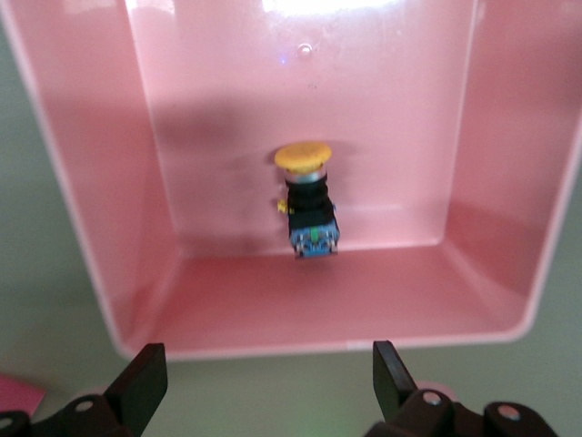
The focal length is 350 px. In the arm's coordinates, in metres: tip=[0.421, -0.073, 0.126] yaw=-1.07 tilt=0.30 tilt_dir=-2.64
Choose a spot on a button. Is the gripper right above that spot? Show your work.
Button: at (309, 199)
Where the gripper would land: (277, 229)
Error right in the picture ~ 0.023 m
Error up in the picture ~ 0.036 m
Picture right, in the arm's axes = (cos(yaw), sin(yaw)) = (cos(-1.07), sin(-1.07)) = (0.480, -0.877)
Picture up, in the arm's axes = (-sin(yaw), cos(yaw)) = (0.877, 0.480)
Move = error right * picture right + error up * picture up = 0.023 * (0.480, -0.877) + 0.036 * (0.877, 0.480) = (0.043, -0.003) m
New position = tip + move = (0.421, -0.073) + (0.043, -0.003) = (0.464, -0.076) m
Length of the move = sqrt(0.043**2 + (-0.003)**2) = 0.043 m
Lined up (within 0.02 m)? 0.043 >= 0.02, so no
